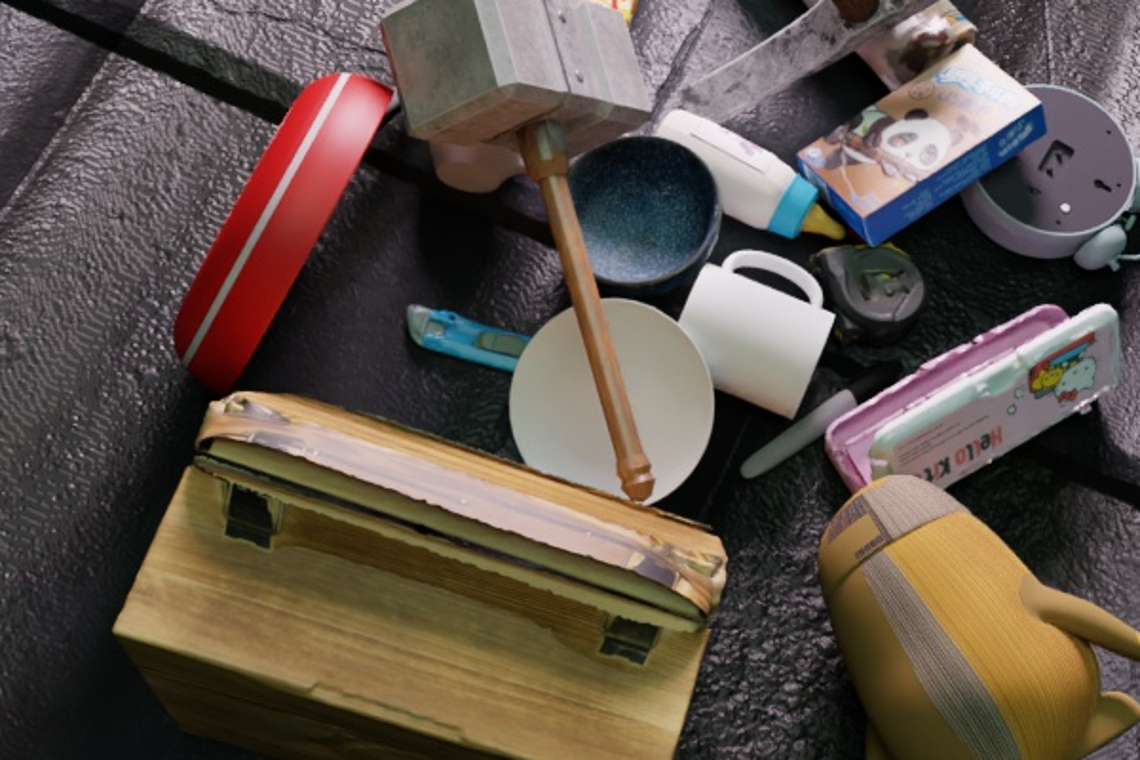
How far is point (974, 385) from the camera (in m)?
1.089
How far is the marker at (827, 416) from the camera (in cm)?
115.5
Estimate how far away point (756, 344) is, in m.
1.110
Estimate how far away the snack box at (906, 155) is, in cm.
120.2
